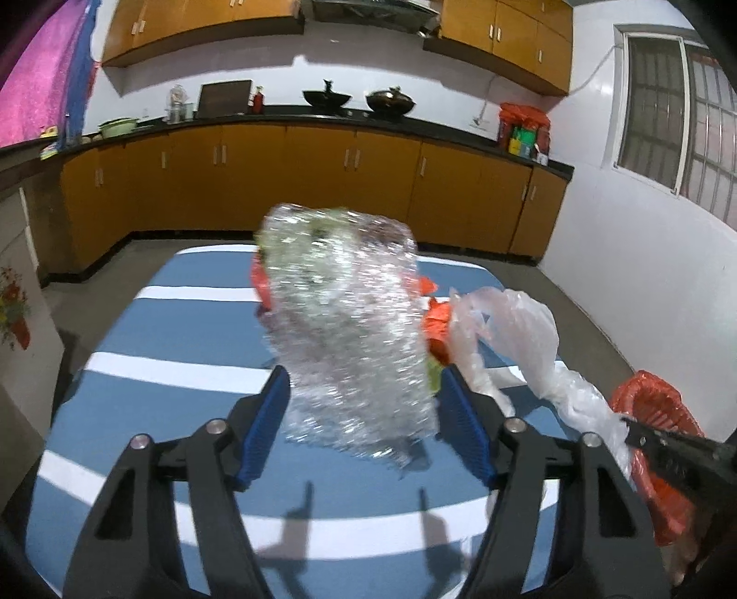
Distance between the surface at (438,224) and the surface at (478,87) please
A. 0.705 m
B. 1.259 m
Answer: B.
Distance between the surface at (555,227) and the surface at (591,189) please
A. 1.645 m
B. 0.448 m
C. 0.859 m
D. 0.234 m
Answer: B.
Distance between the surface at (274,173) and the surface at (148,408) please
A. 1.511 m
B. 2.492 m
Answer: A.
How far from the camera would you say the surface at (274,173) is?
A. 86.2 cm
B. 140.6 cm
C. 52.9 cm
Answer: B.
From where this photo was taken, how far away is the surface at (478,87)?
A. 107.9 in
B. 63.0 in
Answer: B.
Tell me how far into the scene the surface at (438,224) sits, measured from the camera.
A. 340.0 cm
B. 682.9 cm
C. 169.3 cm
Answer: C.
